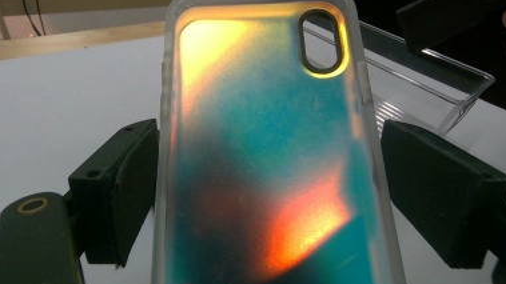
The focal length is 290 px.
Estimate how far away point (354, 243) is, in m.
0.079
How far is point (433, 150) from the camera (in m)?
0.074
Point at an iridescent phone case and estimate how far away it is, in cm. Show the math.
Position in the image: (275, 223)
Opposite edges: (160, 139), (377, 139)
Apparent size = 377 − 160 = 217 px
Actual size ≈ 6.6 cm
Depth = focal length × actual size ÷ apparent size = 290 × 6.6 ÷ 217 = 8.8 cm
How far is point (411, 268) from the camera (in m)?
0.186
